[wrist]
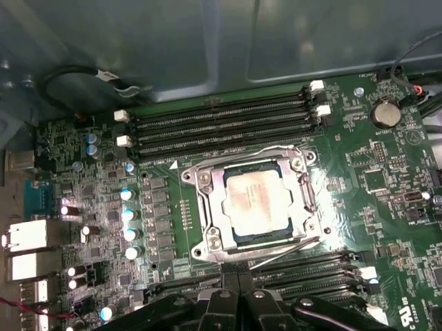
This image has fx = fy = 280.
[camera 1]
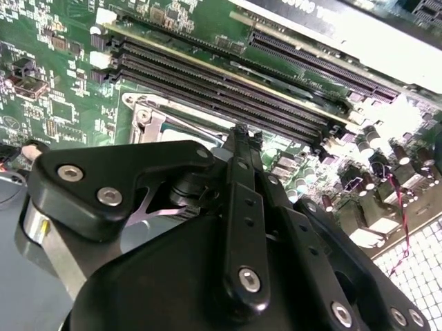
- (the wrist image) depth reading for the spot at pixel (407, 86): 20.3 cm
